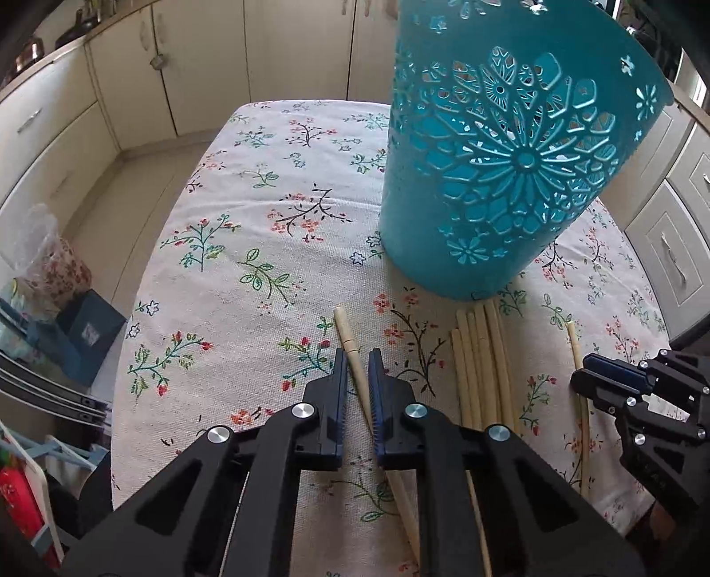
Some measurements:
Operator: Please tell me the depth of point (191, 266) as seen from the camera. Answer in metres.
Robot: Its depth is about 0.144 metres.
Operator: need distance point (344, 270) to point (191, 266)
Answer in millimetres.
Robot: approx 94 millimetres
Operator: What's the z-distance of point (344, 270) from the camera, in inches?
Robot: The depth is 6.1 inches.
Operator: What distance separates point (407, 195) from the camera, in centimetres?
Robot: 11.7 centimetres from the camera.
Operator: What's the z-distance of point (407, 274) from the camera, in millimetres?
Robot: Somewhere near 156 millimetres.
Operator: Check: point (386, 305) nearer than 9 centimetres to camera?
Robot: no
